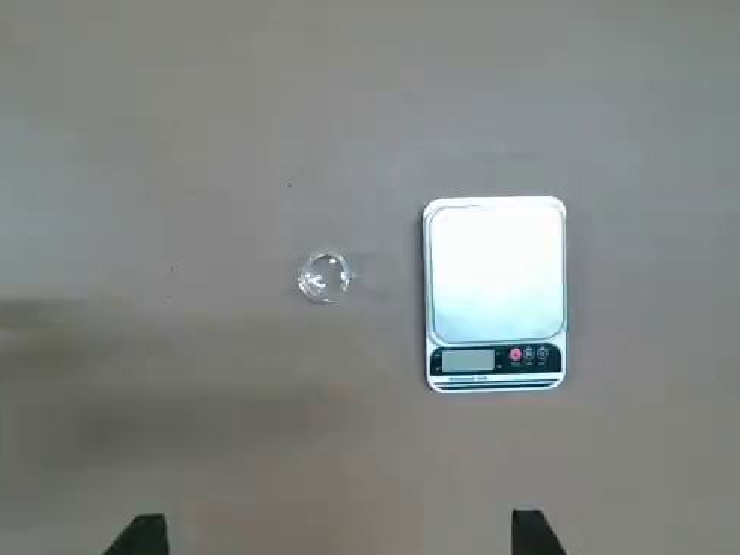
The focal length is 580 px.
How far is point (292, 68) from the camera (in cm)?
60.0
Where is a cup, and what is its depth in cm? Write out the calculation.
Position in the image: (324, 277)
Opposite edges: (297, 278), (351, 278)
Apparent size = 351 − 297 = 54 px
Physical size ≈ 5.8 cm
Depth = focal length × physical size / apparent size = 580 × 5.8 / 54 = 62.3 cm
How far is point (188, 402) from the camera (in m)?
0.638
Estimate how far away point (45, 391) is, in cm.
63.5
